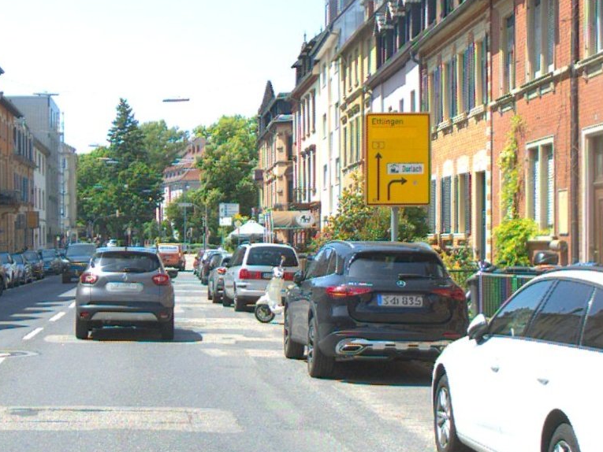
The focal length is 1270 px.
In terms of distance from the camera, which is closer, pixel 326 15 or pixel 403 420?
pixel 403 420

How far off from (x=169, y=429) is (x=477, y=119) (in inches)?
992

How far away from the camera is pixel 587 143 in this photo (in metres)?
26.1

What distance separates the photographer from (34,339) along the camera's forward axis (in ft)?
72.5

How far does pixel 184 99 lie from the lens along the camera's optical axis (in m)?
62.7

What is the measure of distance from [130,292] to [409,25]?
2779 cm

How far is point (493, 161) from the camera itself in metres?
33.5

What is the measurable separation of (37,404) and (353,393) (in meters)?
3.55

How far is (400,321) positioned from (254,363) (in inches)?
129

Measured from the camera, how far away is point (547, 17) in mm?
28638

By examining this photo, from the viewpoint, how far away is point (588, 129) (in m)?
25.9

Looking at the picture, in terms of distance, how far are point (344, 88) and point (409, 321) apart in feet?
158

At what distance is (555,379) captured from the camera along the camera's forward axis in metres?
7.26

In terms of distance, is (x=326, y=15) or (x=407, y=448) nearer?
(x=407, y=448)

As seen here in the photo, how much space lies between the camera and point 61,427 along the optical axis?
36.4 ft

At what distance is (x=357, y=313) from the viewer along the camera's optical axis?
599 inches

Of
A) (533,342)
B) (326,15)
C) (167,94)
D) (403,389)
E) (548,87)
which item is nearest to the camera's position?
(533,342)

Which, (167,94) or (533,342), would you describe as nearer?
(533,342)

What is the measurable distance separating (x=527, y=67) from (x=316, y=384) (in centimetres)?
1618

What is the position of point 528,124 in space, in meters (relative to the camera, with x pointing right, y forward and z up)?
(5.07, 29.69, 2.18)

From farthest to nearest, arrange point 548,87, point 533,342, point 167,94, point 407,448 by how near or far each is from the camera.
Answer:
point 167,94 > point 548,87 > point 407,448 > point 533,342

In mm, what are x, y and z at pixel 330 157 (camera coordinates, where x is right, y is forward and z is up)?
(1535, 70054, 3588)

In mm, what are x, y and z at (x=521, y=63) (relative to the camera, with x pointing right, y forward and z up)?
(5008, 30298, 3573)
